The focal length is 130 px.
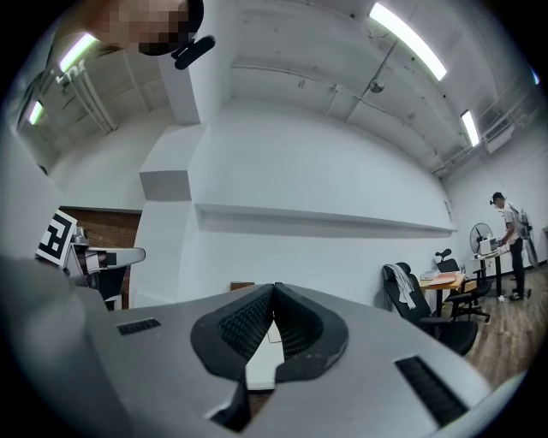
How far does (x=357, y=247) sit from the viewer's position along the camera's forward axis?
102.9 cm

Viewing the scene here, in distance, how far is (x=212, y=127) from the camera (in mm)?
1045

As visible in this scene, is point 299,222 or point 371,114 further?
point 371,114

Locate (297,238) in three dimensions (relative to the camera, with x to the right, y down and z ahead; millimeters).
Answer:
(172, 141, 971)

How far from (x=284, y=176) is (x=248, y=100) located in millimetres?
1358

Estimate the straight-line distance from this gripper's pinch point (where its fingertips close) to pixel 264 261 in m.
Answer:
0.812

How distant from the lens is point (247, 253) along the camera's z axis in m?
0.877

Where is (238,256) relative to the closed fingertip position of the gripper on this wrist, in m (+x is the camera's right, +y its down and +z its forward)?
(-0.247, 0.200, 0.756)

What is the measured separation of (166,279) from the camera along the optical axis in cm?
56.5

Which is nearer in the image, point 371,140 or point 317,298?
point 317,298

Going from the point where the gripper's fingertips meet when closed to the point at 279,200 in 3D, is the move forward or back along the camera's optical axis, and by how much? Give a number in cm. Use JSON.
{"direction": "forward", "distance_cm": 76.7}

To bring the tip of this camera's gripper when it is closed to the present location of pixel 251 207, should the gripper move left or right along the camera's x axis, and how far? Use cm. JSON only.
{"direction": "left", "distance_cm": 15.0}

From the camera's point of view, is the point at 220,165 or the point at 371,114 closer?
the point at 220,165

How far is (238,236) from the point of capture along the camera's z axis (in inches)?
35.64

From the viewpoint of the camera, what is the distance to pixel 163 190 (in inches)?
27.02

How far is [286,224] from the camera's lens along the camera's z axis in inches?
39.08

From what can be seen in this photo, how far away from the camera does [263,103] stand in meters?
1.321

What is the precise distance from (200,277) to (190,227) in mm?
346

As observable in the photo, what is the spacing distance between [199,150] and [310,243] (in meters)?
1.057

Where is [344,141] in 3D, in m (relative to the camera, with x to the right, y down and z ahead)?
(0.824, -0.930, 1.287)

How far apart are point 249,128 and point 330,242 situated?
1.292 meters

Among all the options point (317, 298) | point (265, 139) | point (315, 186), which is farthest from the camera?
point (265, 139)

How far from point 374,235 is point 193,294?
1633mm

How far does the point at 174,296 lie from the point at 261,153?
1.163 meters

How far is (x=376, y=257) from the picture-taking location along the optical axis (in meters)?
1.026

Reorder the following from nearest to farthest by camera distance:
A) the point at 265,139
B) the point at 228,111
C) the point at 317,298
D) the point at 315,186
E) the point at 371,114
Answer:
the point at 317,298, the point at 315,186, the point at 265,139, the point at 228,111, the point at 371,114

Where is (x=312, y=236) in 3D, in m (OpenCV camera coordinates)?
(0.300, 0.132, 0.996)
